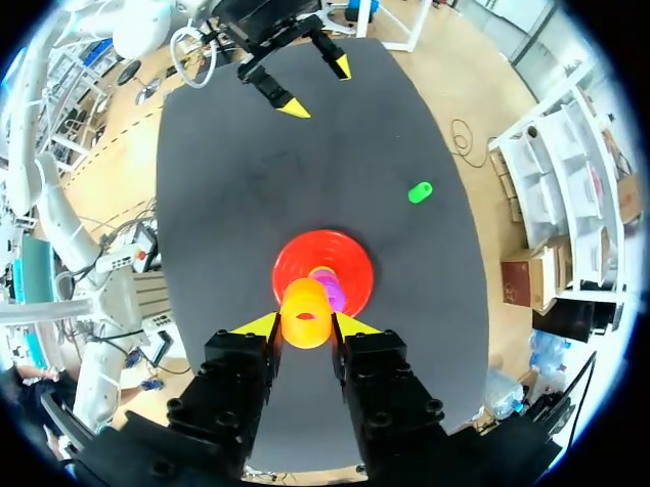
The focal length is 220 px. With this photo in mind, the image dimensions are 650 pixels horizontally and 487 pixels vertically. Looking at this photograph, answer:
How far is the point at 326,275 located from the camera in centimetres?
30.8

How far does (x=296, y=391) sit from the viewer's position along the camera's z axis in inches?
14.34

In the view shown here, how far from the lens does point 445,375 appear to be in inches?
14.22

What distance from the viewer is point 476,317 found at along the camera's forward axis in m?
0.369

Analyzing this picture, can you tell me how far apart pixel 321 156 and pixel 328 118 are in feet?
0.306

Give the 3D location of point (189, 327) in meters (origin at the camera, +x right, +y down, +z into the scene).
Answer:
(-0.285, 0.184, 0.372)

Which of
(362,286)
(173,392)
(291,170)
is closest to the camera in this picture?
(362,286)

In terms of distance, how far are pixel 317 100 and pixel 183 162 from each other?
33.3cm

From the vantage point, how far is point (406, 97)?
0.396 meters

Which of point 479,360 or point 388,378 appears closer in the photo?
point 388,378

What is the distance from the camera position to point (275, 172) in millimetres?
389

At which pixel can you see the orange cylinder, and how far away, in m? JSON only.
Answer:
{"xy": [306, 316], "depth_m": 0.110}

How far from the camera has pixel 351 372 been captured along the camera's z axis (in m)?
0.073

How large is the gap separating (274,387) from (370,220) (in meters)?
0.383

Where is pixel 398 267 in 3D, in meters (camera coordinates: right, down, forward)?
(0.135, 0.044, 0.379)

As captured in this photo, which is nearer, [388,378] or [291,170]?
[388,378]

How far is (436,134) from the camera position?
391 mm

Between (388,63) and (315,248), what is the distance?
1.681ft
